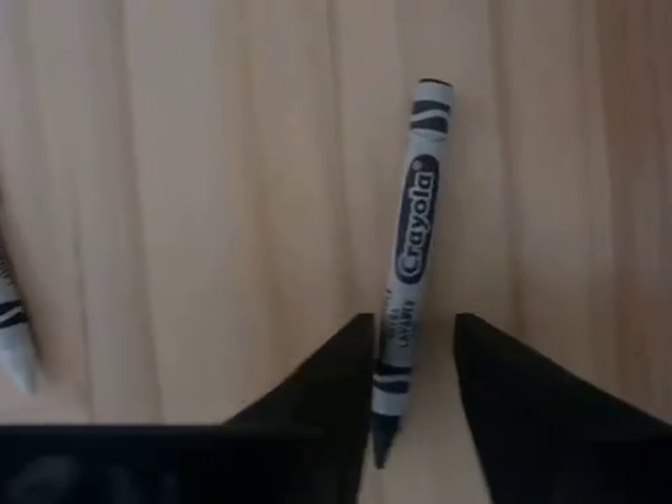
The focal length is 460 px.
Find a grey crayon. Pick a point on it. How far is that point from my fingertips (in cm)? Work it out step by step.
Where the fingertips would meet: pixel (424, 336), depth: about 11.0 cm
Grey crayon: pixel (433, 97), depth: about 10.0 cm
Forward = object depth - fingertip depth = 10.0 - 11.0 = -1.0 cm
Right of the fingertips: about 0.1 cm
Down from the fingertips: about -5.4 cm
Total distance = sqrt(forward^2 + right^2 + down^2) = sqrt((-1.0)^2 + 0.1^2 + (-5.4)^2) = 5.5 cm
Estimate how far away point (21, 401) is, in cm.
12.0
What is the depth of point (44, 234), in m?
0.12
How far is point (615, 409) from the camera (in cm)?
6.2
